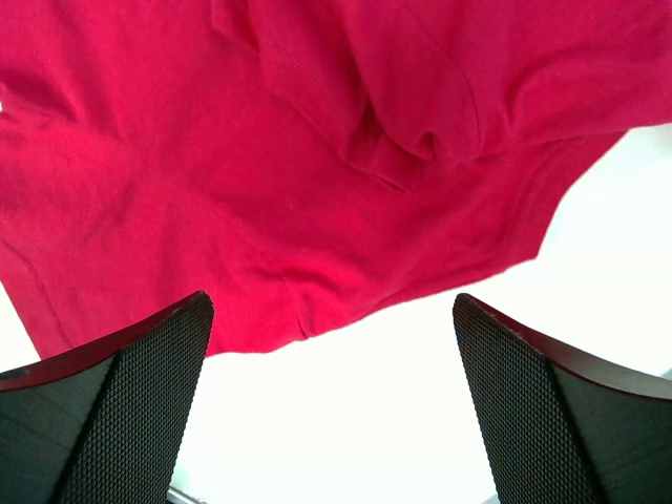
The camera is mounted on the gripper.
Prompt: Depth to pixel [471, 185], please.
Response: 222 millimetres

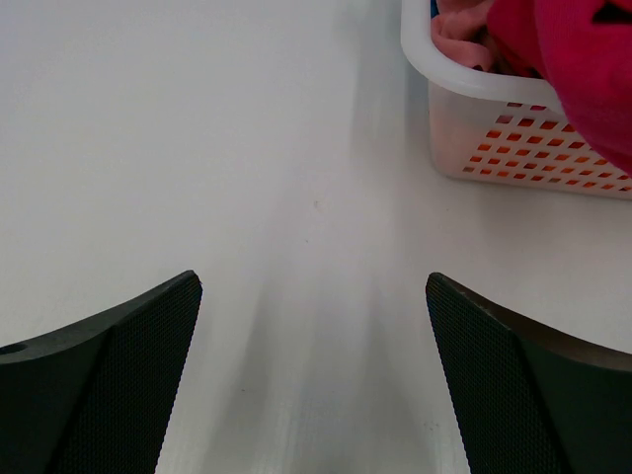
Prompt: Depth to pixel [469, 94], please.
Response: 161 millimetres

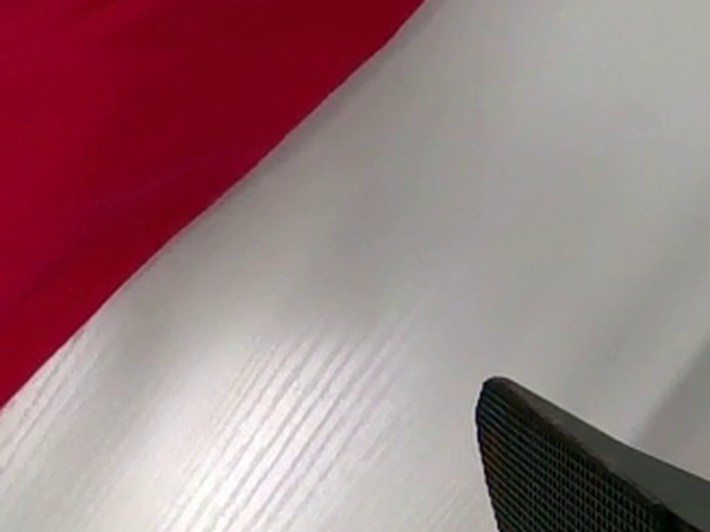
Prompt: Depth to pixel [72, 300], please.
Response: 230 millimetres

